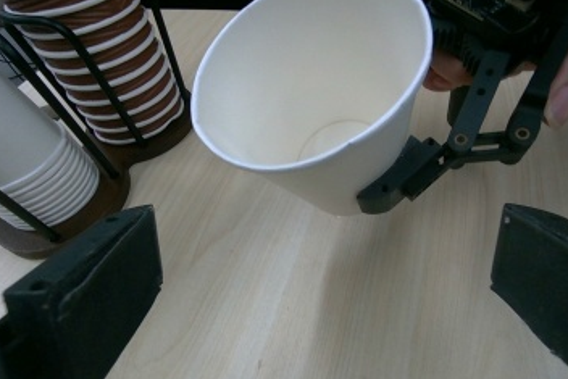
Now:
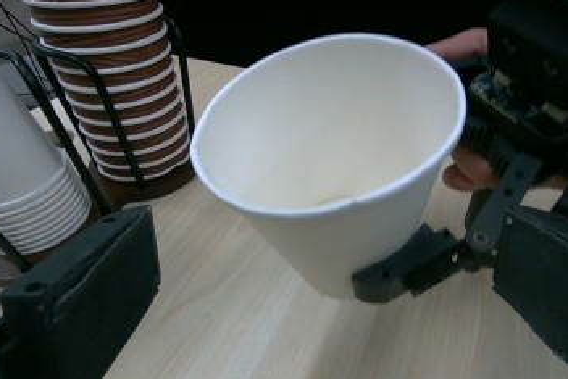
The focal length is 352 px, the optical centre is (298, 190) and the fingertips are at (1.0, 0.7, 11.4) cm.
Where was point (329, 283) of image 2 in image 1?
[338, 205]
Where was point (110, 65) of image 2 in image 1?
[83, 23]
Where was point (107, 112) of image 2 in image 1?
[93, 75]
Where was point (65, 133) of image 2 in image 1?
[59, 105]
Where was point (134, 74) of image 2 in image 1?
[110, 30]
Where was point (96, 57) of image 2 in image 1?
[67, 17]
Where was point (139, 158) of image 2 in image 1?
[134, 118]
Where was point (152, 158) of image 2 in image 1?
[147, 116]
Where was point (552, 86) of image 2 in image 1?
out of view
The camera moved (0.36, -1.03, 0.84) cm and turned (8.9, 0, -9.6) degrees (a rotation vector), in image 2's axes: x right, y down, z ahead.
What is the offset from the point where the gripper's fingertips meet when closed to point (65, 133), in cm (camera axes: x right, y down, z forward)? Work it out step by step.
Match in image 1: (59, 105)
Lens distortion: small
With the camera's turn undone = (59, 105) rotated by (-8.9, 0, 9.6) degrees = (79, 124)
Disparity in x = 79 - 65 = 14 px
Pixels from centre = 79 - 298 = -219 px
Depth = (focal length * move right - pixels from centre * move ahead) / disparity = (352 * 0.36 - (-219) * 0.84) / 14 = (126.72 - (-183.96)) / 14 = 310.68 / 14 = 22.2 cm
Right of the camera ≈ -14.9 cm
Down from the camera ≈ -3.7 cm
From the fingertips = (right, down, depth) - fingertips = (-14.9, -3.7, 22.2) - (1.0, 0.7, 11.4) = (-15.9, -4.4, 10.8) cm
Would the fingertips close on that exact spot? no
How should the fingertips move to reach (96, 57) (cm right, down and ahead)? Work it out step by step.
Match in image 1: (67, 17)
Lens distortion: small
With the camera's turn undone = (67, 17) rotated by (-8.9, 0, 9.6) degrees = (108, 48)
Disparity in x = 108 - 96 = 12 px
Pixels from centre = 108 - 298 = -190 px
Depth = (focal length * move right - pixels from centre * move ahead) / disparity = (352 * 0.36 - (-190) * 0.84) / 12 = (126.72 - (-159.6)) / 12 = 286.32 / 12 = 23.9 cm
Right of the camera ≈ -13.9 cm
Down from the camera ≈ -9.2 cm
From the fingertips = (right, down, depth) - fingertips = (-13.9, -9.2, 23.9) - (1.0, 0.7, 11.4) = (-14.9, -9.9, 12.5) cm
Would the fingertips close on that exact spot? no
